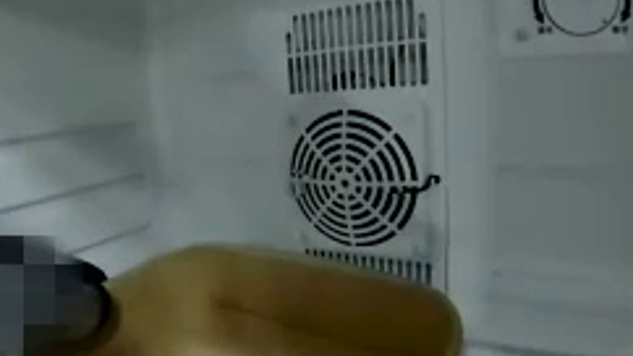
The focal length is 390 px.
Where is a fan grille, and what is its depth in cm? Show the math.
Location: (359, 184)
Endpoints: (305, 128), (403, 227)
Size in pixels = √((403 − 305)² + (227 − 128)²) = 139 px
Actual size ≈ 8.0 cm
Depth = focal length × actual size ÷ size in pixels = 390 × 8.0 ÷ 139 = 22.4 cm
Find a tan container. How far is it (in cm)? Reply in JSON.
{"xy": [364, 346], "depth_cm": 15.0}
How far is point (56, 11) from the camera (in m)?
0.208
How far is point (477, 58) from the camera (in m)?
0.187
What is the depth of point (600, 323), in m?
0.185
